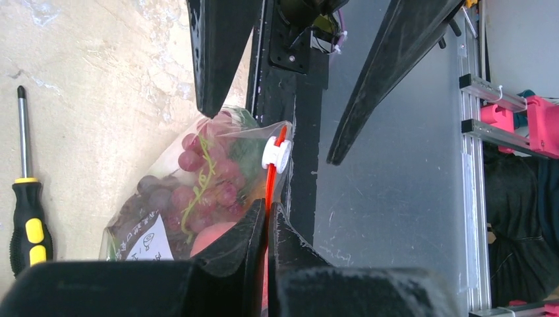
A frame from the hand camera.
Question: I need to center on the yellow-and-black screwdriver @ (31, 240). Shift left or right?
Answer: left

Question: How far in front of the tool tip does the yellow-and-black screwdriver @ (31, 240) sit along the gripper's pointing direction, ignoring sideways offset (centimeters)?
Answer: 3.9

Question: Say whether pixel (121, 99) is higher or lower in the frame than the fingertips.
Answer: higher

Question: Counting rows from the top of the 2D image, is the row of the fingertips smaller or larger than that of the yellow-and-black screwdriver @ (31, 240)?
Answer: smaller

